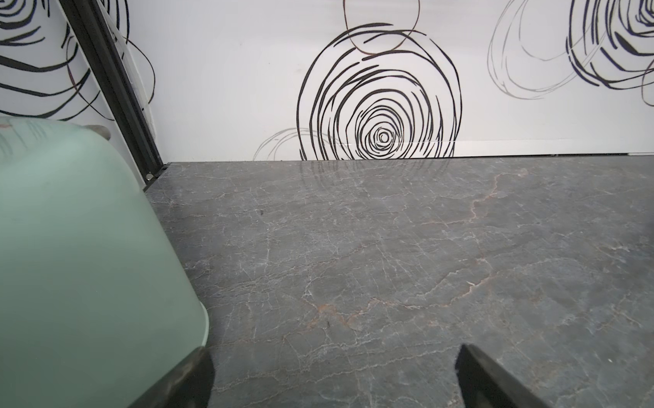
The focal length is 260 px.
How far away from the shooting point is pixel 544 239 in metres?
0.304

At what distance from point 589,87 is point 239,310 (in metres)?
0.691

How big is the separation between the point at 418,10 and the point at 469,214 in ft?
1.020

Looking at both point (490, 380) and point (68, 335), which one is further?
point (68, 335)

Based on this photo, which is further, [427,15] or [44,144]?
[427,15]

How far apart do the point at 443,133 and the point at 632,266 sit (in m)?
0.323

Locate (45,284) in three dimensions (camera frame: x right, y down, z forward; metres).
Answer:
(-0.111, 0.030, 0.104)

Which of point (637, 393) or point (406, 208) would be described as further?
point (406, 208)

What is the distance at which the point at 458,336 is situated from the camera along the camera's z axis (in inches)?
8.42

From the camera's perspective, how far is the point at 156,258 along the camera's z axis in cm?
15.3

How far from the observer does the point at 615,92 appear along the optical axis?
1.589 feet

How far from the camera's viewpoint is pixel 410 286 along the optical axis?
0.255 m

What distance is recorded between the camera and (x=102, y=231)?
0.403 ft

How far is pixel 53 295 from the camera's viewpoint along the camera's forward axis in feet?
0.350

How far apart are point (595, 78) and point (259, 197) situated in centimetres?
63.9

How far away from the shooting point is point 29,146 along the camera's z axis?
11.2 centimetres

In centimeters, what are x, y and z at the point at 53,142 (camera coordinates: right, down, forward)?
(-11.9, -2.5, 11.6)

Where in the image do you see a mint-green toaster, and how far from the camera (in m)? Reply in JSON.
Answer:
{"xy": [66, 278], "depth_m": 0.111}
